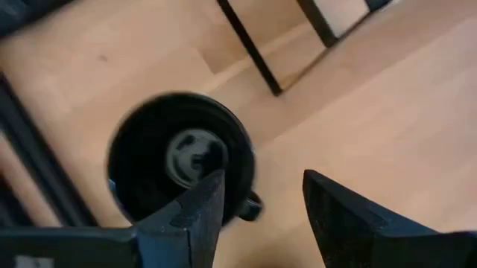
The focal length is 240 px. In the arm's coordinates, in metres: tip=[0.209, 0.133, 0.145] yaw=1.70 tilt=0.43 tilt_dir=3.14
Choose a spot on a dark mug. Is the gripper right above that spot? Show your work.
Dark mug: pixel (181, 140)
Spot straight below the gripper: (242, 164)
Gap right in the image: about -0.061 m
Gap up in the image: about 0.025 m
Image right, in the arm's axes = (cos(yaw), sin(yaw)) = (cos(1.70), sin(1.70)) = (-0.129, 0.992)
Image up, in the arm's axes = (-sin(yaw), cos(yaw)) = (-0.992, -0.129)
Move = gap right * image right + gap up * image up = -0.061 * (-0.129, 0.992) + 0.025 * (-0.992, -0.129) = (-0.017, -0.064) m
Goal = tip + move = (0.209, 0.133) + (-0.017, -0.064) = (0.192, 0.069) m
Distance to move = sqrt((-0.017)^2 + (-0.064)^2) = 0.066 m
Lined up (within 0.02 m)? 0.066 >= 0.02, so no
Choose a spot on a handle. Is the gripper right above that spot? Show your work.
Handle: pixel (252, 207)
Spot straight below the gripper: (242, 164)
Gap right in the image: about 0.010 m
Gap up in the image: about -0.045 m
Image right, in the arm's axes = (cos(yaw), sin(yaw)) = (cos(1.70), sin(1.70)) = (-0.129, 0.992)
Image up, in the arm's axes = (-sin(yaw), cos(yaw)) = (-0.992, -0.129)
Move = gap right * image right + gap up * image up = 0.010 * (-0.129, 0.992) + (-0.045) * (-0.992, -0.129) = (0.043, 0.016) m
Goal = tip + move = (0.209, 0.133) + (0.043, 0.016) = (0.252, 0.149) m
Distance to move = sqrt(0.043^2 + 0.016^2) = 0.046 m
Lined up (within 0.02 m)? 0.046 >= 0.02, so no
